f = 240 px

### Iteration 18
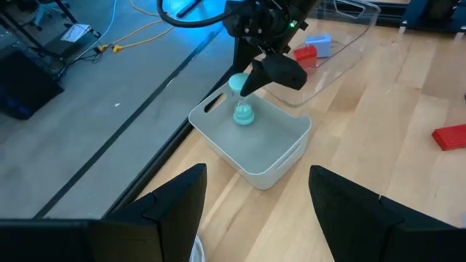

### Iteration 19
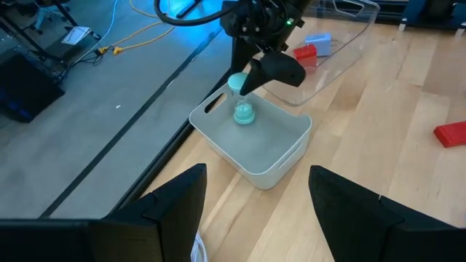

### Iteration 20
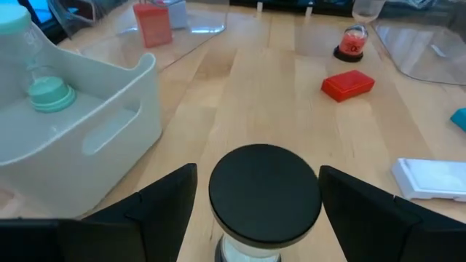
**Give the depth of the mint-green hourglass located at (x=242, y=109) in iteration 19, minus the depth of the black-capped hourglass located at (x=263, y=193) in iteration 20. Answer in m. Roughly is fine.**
0.38 metres

